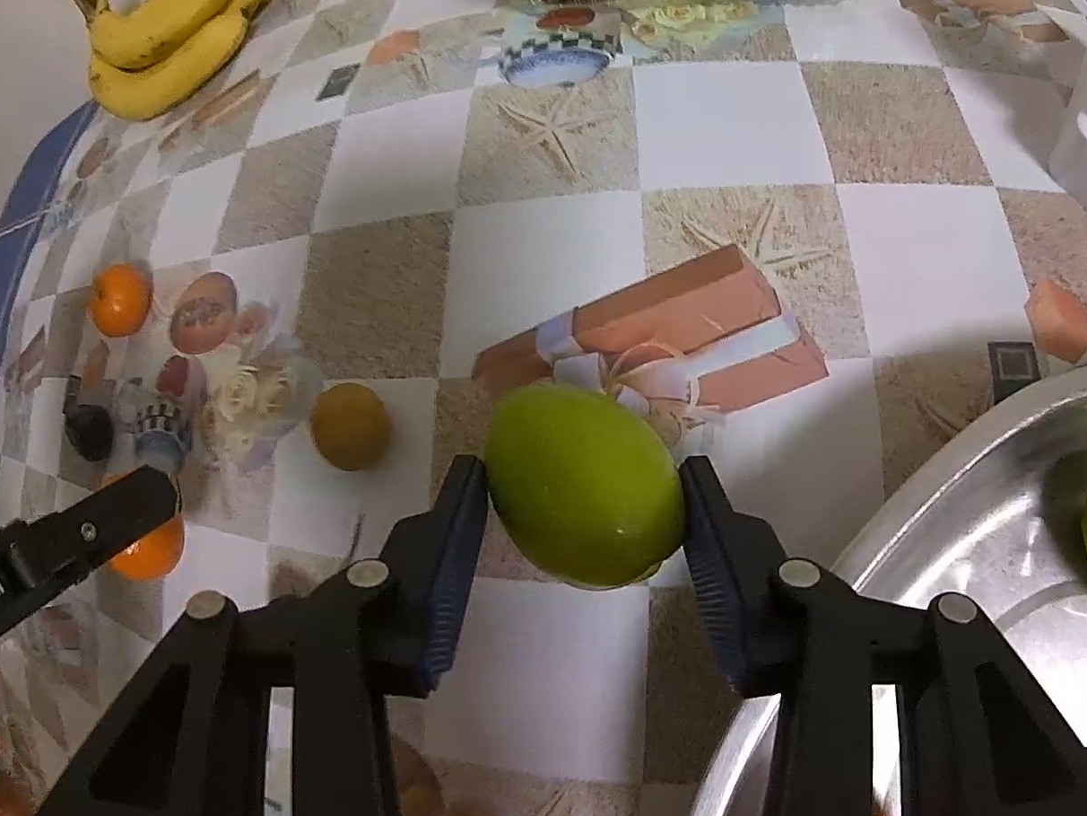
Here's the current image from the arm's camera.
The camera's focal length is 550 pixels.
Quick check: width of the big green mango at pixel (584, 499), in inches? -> 1.5 in
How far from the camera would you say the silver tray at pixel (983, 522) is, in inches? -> 4.6 in
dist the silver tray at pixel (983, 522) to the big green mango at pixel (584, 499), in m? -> 0.116 m
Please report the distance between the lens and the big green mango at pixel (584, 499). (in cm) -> 10.2 cm
